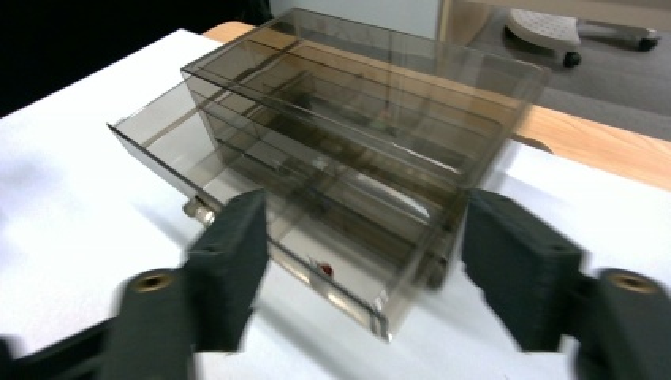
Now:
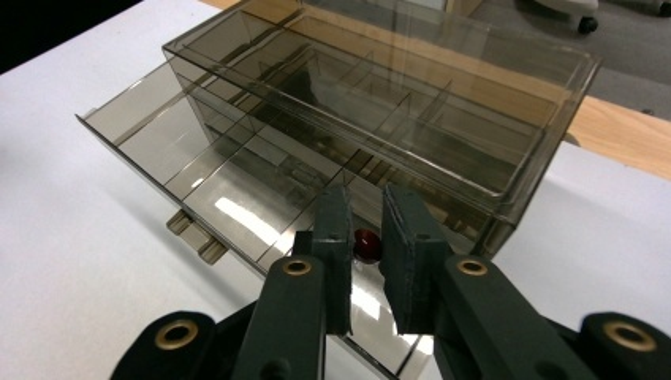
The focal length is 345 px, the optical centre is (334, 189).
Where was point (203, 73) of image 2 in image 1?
[217, 90]
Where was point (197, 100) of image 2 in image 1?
[209, 114]
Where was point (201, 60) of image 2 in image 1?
[216, 79]
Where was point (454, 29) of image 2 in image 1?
[430, 50]
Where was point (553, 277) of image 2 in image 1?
hidden
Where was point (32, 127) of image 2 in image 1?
[57, 147]
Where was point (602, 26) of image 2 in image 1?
[585, 60]
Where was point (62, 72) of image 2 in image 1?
[85, 99]
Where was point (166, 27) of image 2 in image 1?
[180, 60]
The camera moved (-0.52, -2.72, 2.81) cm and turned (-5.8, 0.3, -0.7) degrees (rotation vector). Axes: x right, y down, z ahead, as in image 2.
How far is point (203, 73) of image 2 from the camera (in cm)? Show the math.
In image 1: (217, 90)
Lens distortion: small
Corrected for the turn = (217, 90) rotated by (5.8, -0.3, 0.7) degrees = (212, 49)
Parallax in y = 49 - 73 = -24 px
Pixels from centre = 49 - 189 = -140 px
Depth = (focal length × move down - pixels from centre × move ahead) / parallax = (345 × (-2.72) - (-140) × 2.81) / (-24) = (-938.4 - (-393.4)) / (-24) = -545 / (-24) = 22.7 cm
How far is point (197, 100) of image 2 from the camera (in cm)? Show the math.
In image 1: (209, 114)
Lens distortion: small
Corrected for the turn = (209, 114) rotated by (5.8, -0.3, 0.7) degrees = (205, 75)
Parallax in y = 75 - 100 = -25 px
Pixels from centre = 75 - 189 = -114 px
Depth = (focal length × move down - pixels from centre × move ahead) / parallax = (345 × (-2.72) - (-114) × 2.81) / (-25) = (-938.4 - (-320.34)) / (-25) = -618.06 / (-25) = 24.7 cm
